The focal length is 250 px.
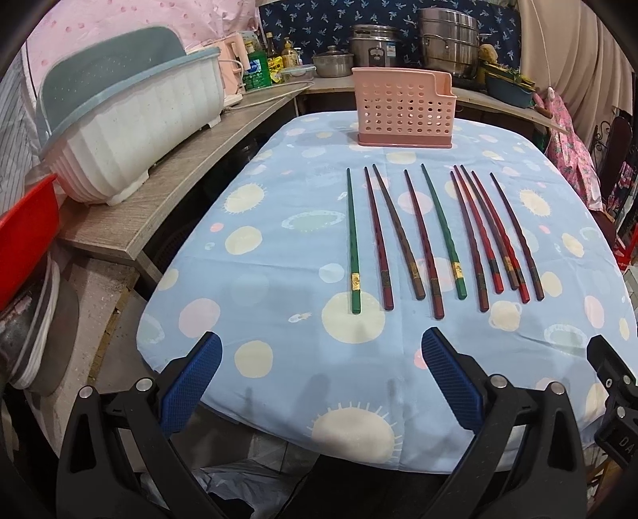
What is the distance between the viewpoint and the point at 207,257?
0.909ft

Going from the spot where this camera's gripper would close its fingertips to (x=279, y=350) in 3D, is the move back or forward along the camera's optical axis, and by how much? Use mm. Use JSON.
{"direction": "forward", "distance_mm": 63}

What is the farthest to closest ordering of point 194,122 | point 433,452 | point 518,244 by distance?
1. point 194,122
2. point 518,244
3. point 433,452

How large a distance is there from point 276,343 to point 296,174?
0.27m

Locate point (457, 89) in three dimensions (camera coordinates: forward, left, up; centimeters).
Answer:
(68.9, -55.2, 67.8)

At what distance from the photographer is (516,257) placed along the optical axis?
0.701 ft

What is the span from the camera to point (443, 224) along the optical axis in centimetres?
25.6

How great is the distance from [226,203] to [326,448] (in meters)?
0.34

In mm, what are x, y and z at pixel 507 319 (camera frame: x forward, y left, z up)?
(173, -174, -56)

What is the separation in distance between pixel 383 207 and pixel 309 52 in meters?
1.35

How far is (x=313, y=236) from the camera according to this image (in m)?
0.28

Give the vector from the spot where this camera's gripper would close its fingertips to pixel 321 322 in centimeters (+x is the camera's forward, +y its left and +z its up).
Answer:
(7.5, -0.2, -2.0)

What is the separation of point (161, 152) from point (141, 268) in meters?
0.20

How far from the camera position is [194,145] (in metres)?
0.39

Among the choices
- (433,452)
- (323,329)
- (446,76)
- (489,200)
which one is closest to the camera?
(433,452)

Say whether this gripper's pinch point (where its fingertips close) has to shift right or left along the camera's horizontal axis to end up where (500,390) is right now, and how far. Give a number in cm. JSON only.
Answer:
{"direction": "right", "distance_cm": 5.9}

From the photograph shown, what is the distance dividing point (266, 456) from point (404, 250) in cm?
89.7

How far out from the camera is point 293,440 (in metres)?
0.15

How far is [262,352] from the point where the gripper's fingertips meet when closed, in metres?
0.09

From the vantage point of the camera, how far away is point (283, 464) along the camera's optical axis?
648mm

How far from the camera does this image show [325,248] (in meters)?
0.26

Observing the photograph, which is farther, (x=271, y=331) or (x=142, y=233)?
(x=142, y=233)

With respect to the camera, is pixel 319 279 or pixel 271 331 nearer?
pixel 271 331

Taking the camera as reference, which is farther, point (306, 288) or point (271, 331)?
point (306, 288)

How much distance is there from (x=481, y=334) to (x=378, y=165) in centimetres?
28.4

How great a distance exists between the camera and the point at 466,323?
7.15 inches

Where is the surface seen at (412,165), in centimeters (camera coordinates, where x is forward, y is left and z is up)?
(34.9, -14.6, 14.7)
